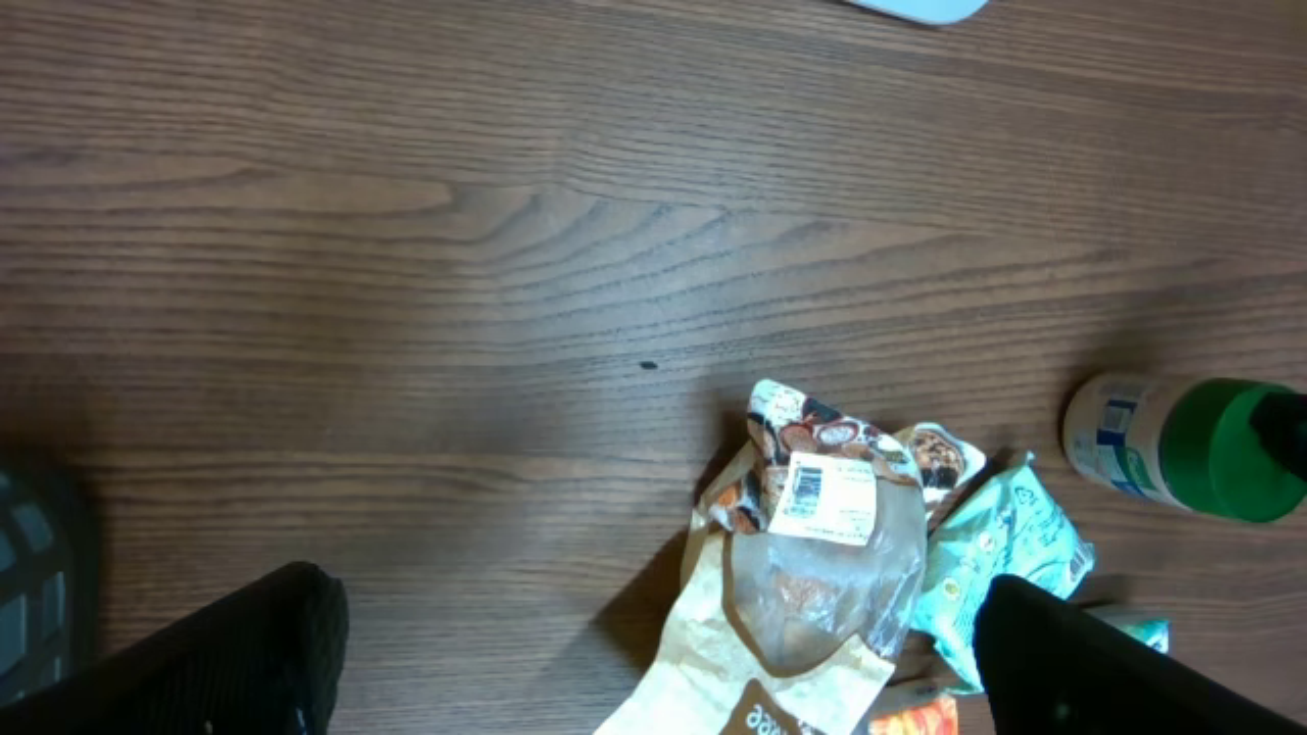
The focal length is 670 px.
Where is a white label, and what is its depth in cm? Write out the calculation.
Pixel: (828, 486)
Edges: (818, 538), (831, 456)
Size in the image = √((831 - 818)² + (538 - 456)²) = 83 px
True size ≈ 3.8 cm
Depth = focal length · true size / size in the image = 670 · 3.8 / 83 = 30.7 cm
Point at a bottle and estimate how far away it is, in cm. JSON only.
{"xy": [1195, 448], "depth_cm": 30.2}
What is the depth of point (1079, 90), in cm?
36.9
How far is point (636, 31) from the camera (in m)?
0.32
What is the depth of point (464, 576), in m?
0.31
